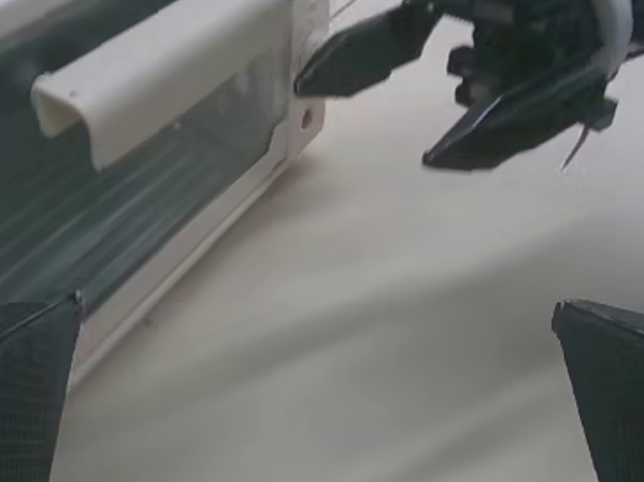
farther target (the spot at pixel (111, 358), the spot at pixel (189, 52)):
the spot at pixel (111, 358)
the spot at pixel (351, 72) camera range:
338mm
farther one between the spot at pixel (413, 0) and the spot at pixel (595, 86):
the spot at pixel (413, 0)
far object the spot at pixel (16, 326) vs the spot at pixel (95, 326):
the spot at pixel (95, 326)
the spot at pixel (413, 0) → the spot at pixel (95, 326) length:
206mm
Euclidean distance the spot at pixel (595, 86) to the spot at pixel (351, 72):
110mm
